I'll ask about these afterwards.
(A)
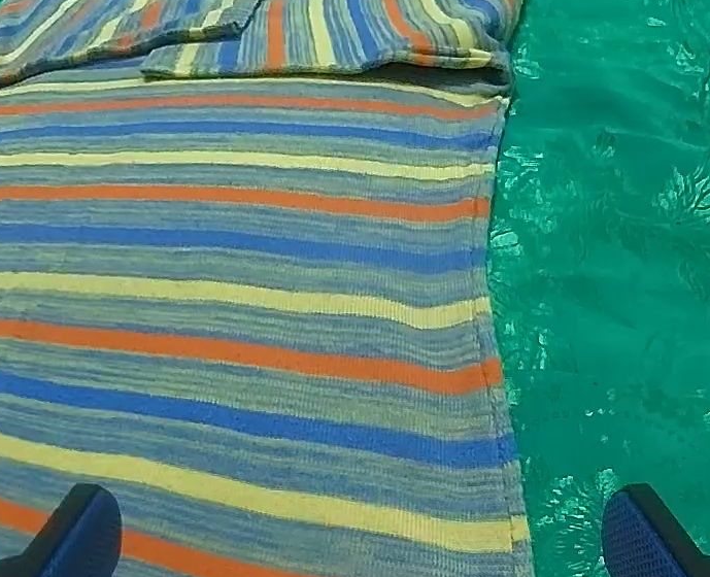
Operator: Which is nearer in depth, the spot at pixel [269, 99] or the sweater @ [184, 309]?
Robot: the sweater @ [184, 309]
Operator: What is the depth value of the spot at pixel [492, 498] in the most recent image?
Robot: roughly 19.2 centimetres
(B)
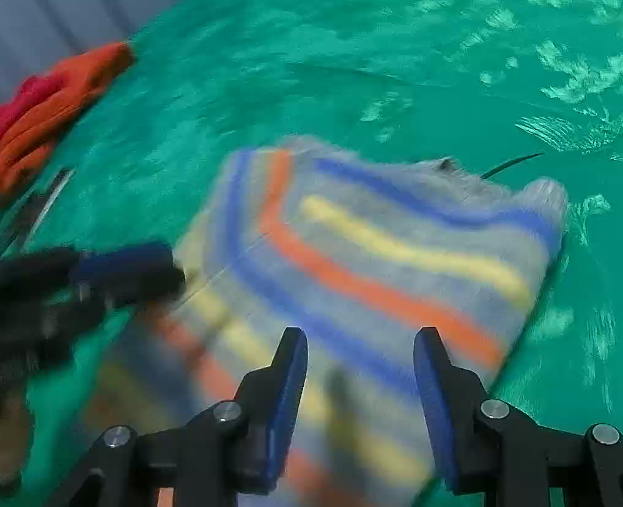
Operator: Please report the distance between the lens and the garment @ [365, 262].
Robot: roughly 16.7 centimetres
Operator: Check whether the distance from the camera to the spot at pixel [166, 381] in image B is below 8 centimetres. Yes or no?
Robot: no
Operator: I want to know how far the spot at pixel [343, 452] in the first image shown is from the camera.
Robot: roughly 20.4 centimetres
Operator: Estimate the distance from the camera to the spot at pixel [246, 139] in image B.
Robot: roughly 29.3 centimetres
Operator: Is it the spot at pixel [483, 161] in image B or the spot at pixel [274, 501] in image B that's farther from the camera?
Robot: the spot at pixel [483, 161] in image B
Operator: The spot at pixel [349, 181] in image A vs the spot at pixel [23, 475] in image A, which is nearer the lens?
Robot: the spot at pixel [23, 475] in image A
